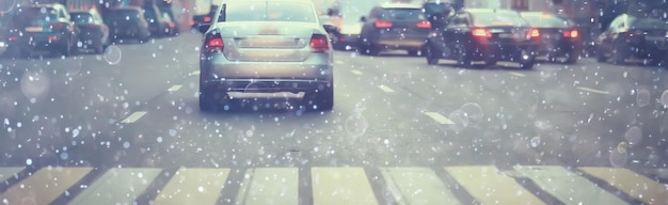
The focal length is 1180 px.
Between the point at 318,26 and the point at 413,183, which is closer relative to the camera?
the point at 413,183

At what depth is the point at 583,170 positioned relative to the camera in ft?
27.6

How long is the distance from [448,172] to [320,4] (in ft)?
142

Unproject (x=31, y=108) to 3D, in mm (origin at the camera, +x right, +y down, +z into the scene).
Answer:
(-3605, 70, 14078)

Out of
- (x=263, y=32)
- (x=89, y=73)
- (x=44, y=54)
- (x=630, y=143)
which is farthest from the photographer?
(x=44, y=54)

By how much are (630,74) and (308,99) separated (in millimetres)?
9618

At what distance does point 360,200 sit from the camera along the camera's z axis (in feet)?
22.9

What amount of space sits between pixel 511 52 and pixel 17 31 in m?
12.5

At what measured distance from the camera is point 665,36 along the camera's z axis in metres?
25.9

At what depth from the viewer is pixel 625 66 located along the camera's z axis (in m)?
26.1

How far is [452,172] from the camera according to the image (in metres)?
8.23

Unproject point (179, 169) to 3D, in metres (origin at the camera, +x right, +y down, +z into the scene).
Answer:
(-1.09, 0.47, 8.37)

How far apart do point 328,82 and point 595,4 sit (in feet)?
104

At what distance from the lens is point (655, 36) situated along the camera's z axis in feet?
85.0

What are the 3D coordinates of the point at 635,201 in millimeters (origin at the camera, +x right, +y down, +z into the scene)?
(1783, 584, 6988)

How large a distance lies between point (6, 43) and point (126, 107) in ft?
53.5

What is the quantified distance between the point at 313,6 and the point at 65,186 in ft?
22.2

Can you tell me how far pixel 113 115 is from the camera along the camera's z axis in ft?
42.3

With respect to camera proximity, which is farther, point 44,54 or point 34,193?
point 44,54

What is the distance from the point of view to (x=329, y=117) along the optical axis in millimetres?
12625

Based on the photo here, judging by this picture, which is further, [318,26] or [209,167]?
[318,26]

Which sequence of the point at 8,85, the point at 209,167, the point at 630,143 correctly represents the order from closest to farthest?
the point at 209,167
the point at 630,143
the point at 8,85

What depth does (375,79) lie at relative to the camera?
67.7 ft
